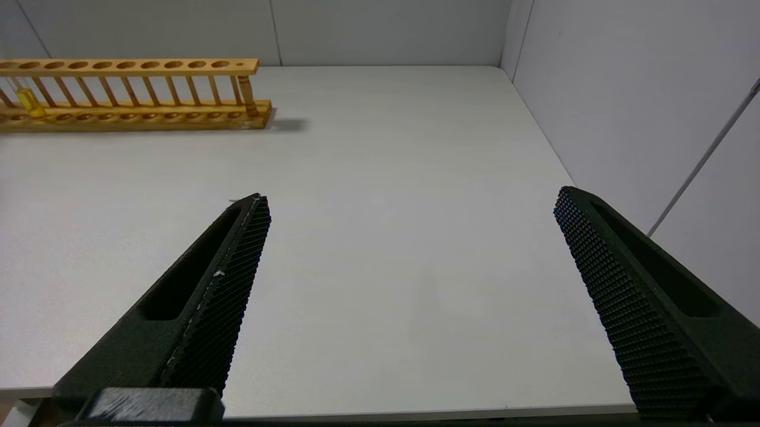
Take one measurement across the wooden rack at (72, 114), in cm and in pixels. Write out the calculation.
Real size: about 9.3 cm
Opposite edges: (135, 59), (135, 130)
Apparent size = 130 - 59 = 71 px
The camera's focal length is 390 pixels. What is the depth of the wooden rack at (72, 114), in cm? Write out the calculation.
Distance = focal length * real size / apparent size = 390 * 9.3 / 71 = 51.1 cm
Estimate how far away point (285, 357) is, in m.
0.262
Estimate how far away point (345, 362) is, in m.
0.267
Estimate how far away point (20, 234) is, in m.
0.331
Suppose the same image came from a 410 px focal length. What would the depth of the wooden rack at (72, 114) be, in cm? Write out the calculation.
Distance = focal length * real size / apparent size = 410 * 9.3 / 71 = 53.7 cm
